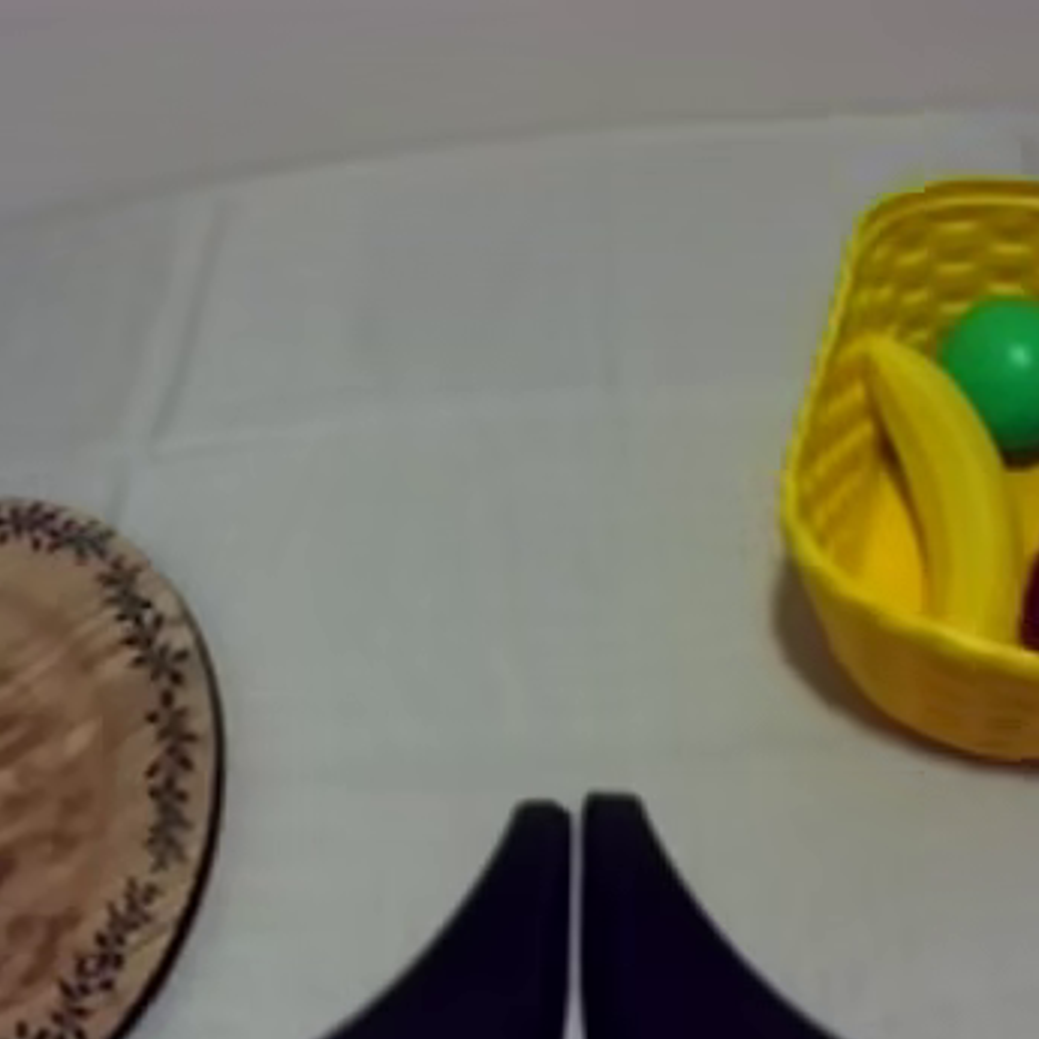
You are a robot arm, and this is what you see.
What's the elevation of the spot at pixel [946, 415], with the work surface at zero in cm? about 5.2 centimeters
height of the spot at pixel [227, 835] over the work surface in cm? about 0.0 centimeters
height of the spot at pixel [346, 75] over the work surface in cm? about 5.0 centimeters
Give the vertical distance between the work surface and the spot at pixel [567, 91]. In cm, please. about 2.4 centimeters
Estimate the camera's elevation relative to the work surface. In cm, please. about 40.5 centimeters
